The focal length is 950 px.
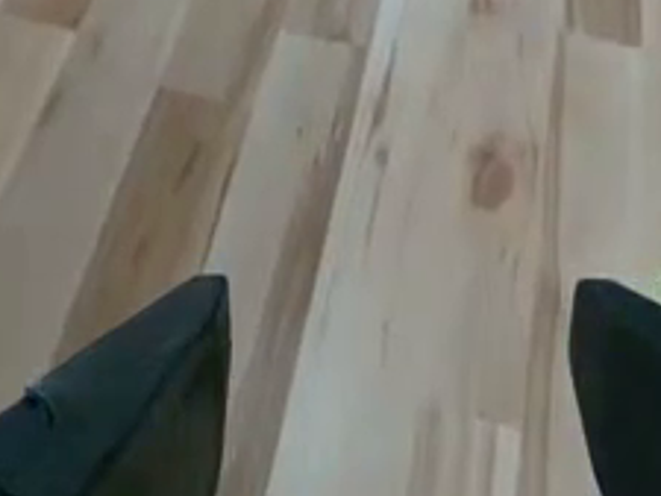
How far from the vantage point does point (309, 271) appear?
0.381 m

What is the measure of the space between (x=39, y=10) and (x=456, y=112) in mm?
196

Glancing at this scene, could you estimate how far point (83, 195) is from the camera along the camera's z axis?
1.259ft

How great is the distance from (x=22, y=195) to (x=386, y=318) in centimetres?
15.3

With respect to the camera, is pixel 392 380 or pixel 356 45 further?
pixel 356 45

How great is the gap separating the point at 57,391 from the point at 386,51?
1.256 feet

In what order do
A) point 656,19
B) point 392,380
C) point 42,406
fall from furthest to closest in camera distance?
point 656,19 → point 392,380 → point 42,406

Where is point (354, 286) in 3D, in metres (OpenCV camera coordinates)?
(0.009, 0.014, 0.380)

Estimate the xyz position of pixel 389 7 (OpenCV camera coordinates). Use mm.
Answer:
(29, -118, 456)

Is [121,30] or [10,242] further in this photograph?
[121,30]

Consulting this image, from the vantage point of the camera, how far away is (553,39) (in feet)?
1.509

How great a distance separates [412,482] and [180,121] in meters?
0.177

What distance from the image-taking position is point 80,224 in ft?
1.239

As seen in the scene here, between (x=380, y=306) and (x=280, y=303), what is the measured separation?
0.039 metres

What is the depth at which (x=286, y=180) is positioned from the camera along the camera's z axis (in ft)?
1.314

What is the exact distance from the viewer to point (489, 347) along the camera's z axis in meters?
0.375

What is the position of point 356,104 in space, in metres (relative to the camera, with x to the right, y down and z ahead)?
(0.012, -0.065, 0.425)

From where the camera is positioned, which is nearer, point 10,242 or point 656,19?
point 10,242

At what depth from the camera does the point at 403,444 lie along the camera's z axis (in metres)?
0.351

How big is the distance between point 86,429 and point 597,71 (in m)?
0.421

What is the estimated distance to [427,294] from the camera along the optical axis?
0.382 metres

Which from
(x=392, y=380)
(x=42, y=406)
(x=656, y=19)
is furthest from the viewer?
(x=656, y=19)

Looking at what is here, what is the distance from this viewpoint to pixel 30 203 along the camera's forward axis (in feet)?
1.244
